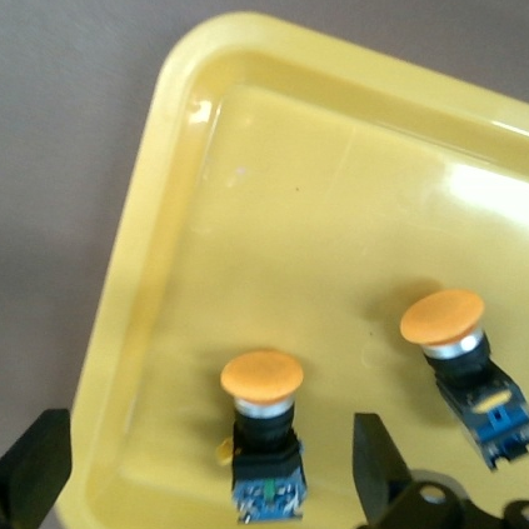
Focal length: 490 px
In the gripper's forward direction, the gap from the tips to the yellow tray located at (322, 181) measures 8.0 cm.
To bring the tool in line with the round yellow-capped button located at (443, 317), nudge it right.
The lateral offset of the yellow tray located at (322, 181) from the gripper fingertips is 4.7 cm to the right.
Along where the gripper points, the separation between its tips and the round yellow-capped button located at (443, 317) is 6.4 cm.
In the gripper frame, the vertical correction needed to align with the yellow tray located at (322, 181) is 8.2 cm up.
